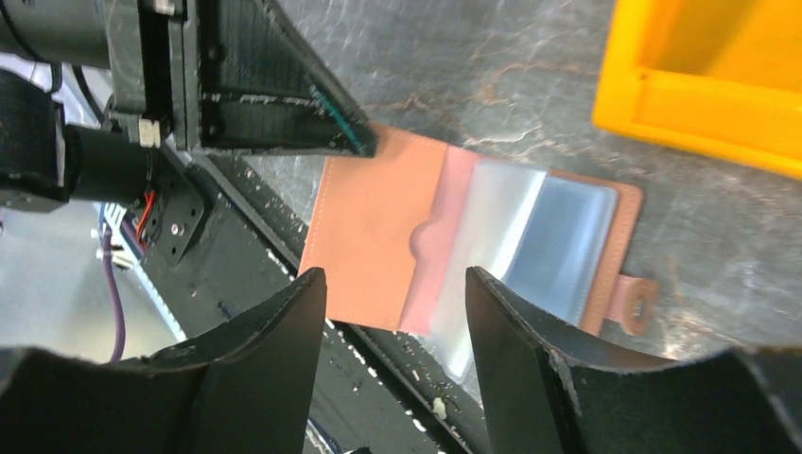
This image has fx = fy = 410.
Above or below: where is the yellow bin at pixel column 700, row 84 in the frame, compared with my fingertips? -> Above.
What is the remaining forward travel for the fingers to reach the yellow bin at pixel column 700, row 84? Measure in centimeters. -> 4.6 centimeters.
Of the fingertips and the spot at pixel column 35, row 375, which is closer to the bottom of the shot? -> The spot at pixel column 35, row 375.
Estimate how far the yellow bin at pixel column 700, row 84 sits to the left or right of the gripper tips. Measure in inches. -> Right by 4.2 inches.
